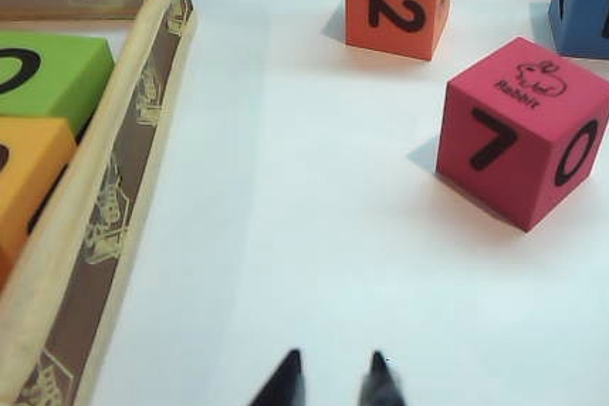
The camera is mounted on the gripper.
Prompt: To pass between the red block at 525,115 and the lime green block at 12,73 without going around either, which side of the lime green block at 12,73 should the fingers skim past, right or left?
Response: Right.

Prompt: If someone who confuses left with right were asked to point at the object on the right here, which would they point at, the red block at 525,115 or the lime green block at 12,73?
Response: The lime green block.

